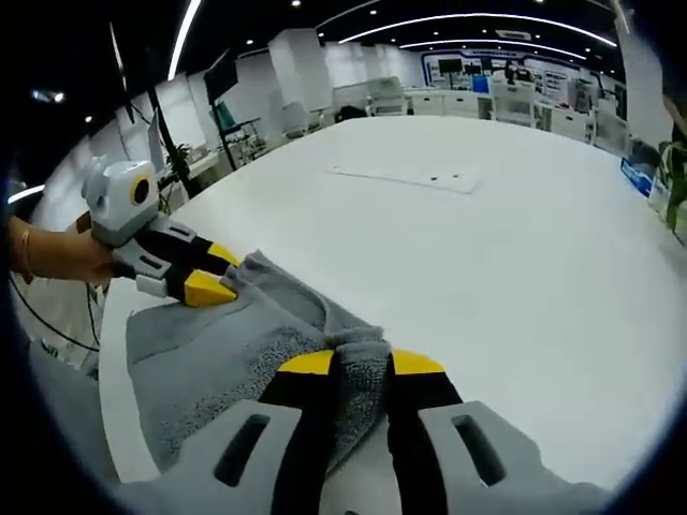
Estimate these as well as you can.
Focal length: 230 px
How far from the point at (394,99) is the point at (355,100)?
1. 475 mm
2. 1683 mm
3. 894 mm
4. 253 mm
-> 1
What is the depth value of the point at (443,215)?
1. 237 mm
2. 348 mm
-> 1
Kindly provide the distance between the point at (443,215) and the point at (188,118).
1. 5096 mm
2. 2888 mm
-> 1
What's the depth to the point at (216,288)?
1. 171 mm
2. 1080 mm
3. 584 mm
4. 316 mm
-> 1
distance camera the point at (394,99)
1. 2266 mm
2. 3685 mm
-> 1
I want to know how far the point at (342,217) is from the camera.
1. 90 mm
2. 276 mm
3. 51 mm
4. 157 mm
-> 2
